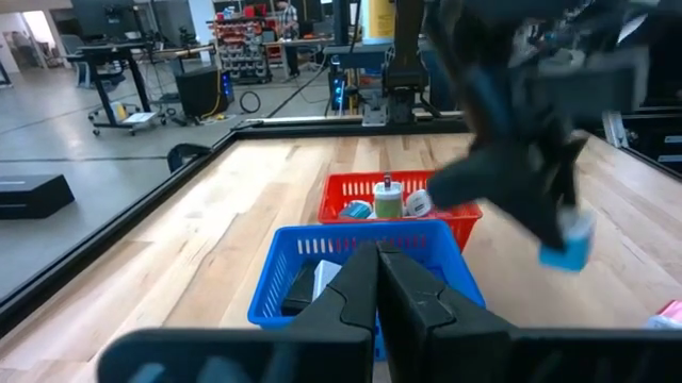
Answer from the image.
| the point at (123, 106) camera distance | 416 cm. |
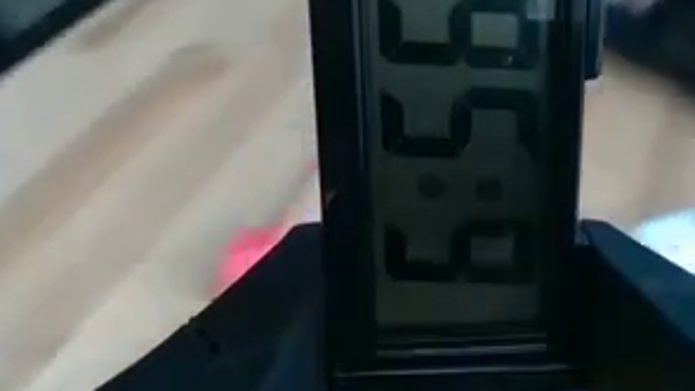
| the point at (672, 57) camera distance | 56 cm. |
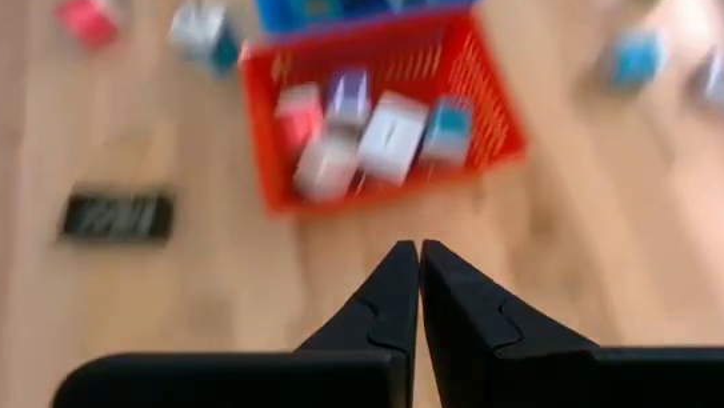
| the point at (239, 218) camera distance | 30 cm. |
